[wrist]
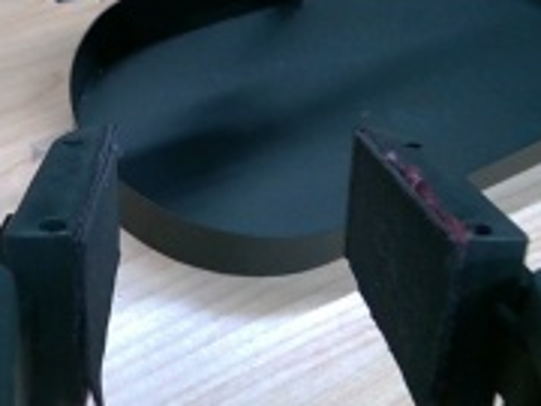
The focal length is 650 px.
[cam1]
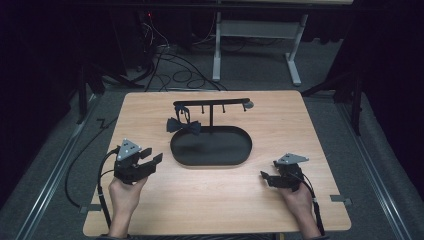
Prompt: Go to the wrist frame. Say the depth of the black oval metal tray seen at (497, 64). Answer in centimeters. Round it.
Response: The black oval metal tray seen at (497, 64) is at a depth of 35 cm.

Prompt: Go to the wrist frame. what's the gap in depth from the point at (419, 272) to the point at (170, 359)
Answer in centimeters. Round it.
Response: Along the viewing axis, the point at (170, 359) lies beyond the point at (419, 272) by 15 cm.

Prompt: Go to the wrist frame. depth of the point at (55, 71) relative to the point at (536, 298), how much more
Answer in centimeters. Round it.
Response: The depth gap between the point at (536, 298) and the farther point at (55, 71) is 23 cm.

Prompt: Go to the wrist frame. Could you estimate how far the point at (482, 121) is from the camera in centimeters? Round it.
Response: The camera sees the point at (482, 121) at a depth of 33 cm.

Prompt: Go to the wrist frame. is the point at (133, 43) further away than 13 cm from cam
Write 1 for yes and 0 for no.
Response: 1

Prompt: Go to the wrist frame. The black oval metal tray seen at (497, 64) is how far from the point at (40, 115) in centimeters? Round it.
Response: The point at (40, 115) and the black oval metal tray seen at (497, 64) are 23 cm apart.

